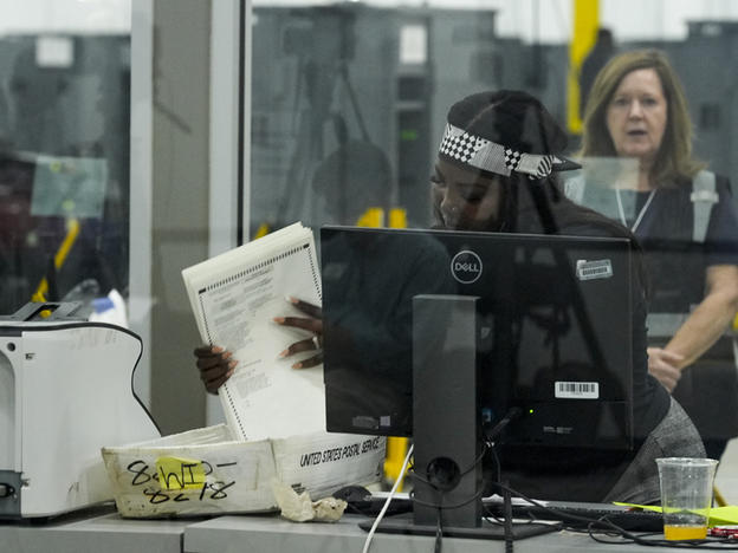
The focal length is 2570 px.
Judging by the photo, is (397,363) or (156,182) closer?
(397,363)

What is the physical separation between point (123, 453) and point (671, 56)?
137 inches

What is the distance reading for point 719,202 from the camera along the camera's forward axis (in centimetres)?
740

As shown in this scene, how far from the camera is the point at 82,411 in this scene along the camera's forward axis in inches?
175

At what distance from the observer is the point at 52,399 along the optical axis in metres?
4.32

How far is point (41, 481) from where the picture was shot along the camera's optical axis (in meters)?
4.26

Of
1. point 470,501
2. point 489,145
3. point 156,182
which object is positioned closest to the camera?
point 470,501

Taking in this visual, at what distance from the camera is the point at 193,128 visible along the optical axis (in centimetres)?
650

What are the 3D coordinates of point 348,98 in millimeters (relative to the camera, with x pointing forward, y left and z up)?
(7360, 59, 510)

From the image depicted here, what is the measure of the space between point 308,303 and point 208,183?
1.87m

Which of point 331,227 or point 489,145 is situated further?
point 489,145

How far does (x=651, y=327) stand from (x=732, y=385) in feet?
1.69

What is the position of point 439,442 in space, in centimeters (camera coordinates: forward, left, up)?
(391, -11, -25)

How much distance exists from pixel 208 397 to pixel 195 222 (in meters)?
0.51

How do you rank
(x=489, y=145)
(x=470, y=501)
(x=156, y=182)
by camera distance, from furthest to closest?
(x=156, y=182)
(x=489, y=145)
(x=470, y=501)

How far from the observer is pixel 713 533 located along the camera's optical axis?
397 centimetres

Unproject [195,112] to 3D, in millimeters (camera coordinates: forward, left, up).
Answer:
(6499, 438, 414)

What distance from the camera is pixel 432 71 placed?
7397 mm

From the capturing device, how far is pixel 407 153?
732 centimetres

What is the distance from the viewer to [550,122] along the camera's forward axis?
5.29 metres

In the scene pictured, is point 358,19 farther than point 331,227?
Yes

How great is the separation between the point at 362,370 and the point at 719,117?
3.51m

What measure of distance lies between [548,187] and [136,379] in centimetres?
94
